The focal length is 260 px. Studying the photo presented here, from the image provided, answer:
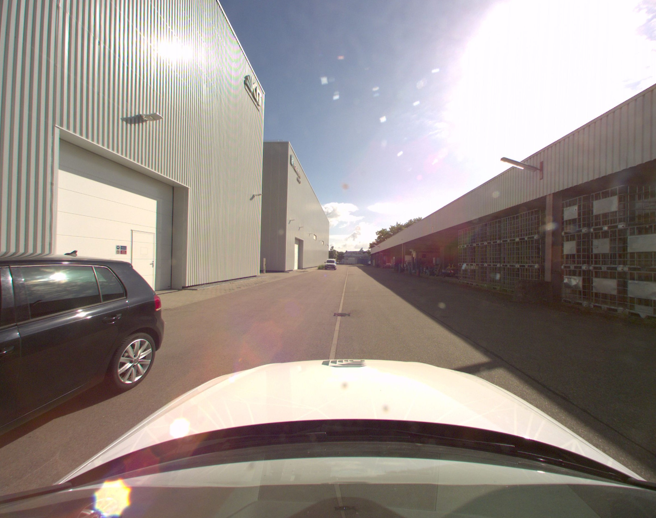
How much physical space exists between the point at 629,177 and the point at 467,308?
10.7 metres

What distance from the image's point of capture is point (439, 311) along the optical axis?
24.1 ft

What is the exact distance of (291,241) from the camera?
106ft

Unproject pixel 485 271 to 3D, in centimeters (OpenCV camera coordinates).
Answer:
(910, 73, 1476)

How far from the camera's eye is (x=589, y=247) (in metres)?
7.81

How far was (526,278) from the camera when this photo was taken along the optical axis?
418 inches

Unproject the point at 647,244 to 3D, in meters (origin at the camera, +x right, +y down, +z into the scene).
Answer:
(7.77, -0.35, 6.04)

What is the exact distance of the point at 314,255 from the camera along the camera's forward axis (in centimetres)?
5249

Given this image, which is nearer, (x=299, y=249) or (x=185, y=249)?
(x=185, y=249)

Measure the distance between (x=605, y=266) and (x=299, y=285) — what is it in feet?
41.0

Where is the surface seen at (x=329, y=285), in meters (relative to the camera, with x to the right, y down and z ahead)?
(0.08, 1.60, 15.98)

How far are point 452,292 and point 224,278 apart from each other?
12.1 metres

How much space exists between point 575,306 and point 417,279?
1272 centimetres

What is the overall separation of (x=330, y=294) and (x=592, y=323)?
8.56 m

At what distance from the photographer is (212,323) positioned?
590 centimetres

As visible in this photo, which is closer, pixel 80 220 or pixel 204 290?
pixel 80 220

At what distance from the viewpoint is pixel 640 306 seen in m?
6.18

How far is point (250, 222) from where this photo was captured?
18.8 meters

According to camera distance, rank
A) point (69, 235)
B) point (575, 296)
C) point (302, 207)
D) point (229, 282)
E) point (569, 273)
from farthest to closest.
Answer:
point (302, 207) > point (229, 282) > point (569, 273) > point (575, 296) > point (69, 235)

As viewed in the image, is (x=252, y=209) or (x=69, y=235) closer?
(x=69, y=235)

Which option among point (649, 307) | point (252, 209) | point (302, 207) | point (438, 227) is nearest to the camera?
point (649, 307)

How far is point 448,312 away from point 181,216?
11146mm

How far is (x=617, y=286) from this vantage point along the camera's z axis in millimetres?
7908
